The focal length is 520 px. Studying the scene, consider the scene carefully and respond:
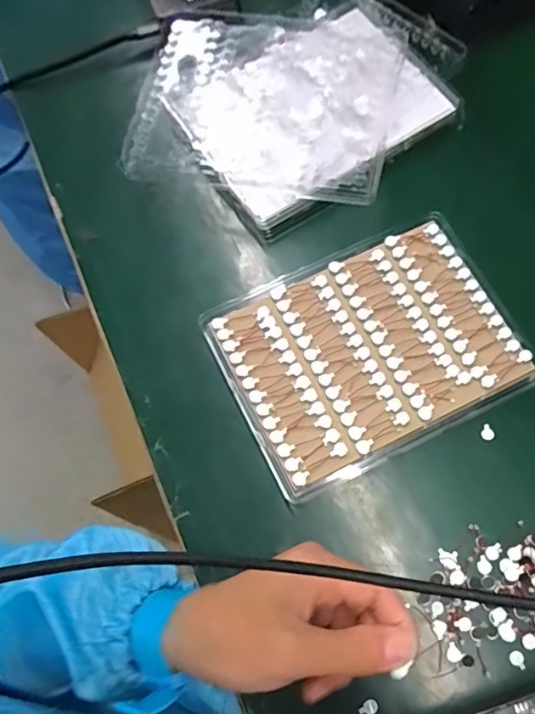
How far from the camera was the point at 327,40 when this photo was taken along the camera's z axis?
0.546m

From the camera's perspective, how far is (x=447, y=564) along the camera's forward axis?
0.314 meters

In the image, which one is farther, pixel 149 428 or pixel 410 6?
pixel 410 6

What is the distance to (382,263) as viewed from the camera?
432 mm

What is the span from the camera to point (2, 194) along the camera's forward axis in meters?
1.120

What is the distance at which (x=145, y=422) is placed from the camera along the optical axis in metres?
0.423

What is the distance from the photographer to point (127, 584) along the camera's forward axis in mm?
267

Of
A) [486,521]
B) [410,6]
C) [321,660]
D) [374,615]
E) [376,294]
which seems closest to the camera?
[321,660]

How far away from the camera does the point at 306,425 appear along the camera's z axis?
0.373 m

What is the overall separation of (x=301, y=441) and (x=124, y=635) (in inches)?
6.75

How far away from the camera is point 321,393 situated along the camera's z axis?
38.4cm

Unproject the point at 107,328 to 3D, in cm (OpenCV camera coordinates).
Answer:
(-12.1, -1.1, 47.0)

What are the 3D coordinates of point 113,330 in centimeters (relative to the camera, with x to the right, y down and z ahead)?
(-11.6, -0.9, 47.0)

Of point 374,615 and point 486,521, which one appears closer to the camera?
point 374,615

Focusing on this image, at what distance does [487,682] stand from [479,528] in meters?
0.103

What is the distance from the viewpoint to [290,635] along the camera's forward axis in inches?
8.36

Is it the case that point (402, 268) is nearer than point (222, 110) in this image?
Yes

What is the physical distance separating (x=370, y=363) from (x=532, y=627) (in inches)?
8.62

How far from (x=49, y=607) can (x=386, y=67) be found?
0.490 metres

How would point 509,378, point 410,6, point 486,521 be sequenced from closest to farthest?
point 486,521 < point 509,378 < point 410,6

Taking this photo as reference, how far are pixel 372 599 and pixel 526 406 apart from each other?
0.211 meters

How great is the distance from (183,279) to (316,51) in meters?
0.236

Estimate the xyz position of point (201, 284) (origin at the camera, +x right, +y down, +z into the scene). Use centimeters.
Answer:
(-4.7, -4.7, 47.5)
